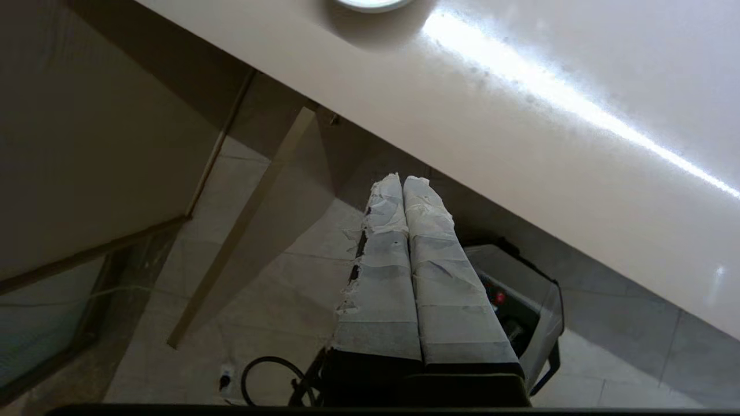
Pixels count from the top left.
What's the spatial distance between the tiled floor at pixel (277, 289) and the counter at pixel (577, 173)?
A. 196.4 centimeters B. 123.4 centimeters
B. 123.4 centimeters
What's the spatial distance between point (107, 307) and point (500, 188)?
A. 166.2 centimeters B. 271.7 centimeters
A. 166.2 centimeters
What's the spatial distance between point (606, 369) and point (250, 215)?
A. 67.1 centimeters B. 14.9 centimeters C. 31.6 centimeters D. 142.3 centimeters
D. 142.3 centimeters
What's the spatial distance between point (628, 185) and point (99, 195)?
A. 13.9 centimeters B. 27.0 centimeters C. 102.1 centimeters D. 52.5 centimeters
C. 102.1 centimeters
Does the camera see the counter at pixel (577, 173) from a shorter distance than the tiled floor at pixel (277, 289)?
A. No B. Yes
B. Yes
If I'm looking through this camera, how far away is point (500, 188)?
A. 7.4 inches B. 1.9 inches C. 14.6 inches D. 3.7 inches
C. 14.6 inches
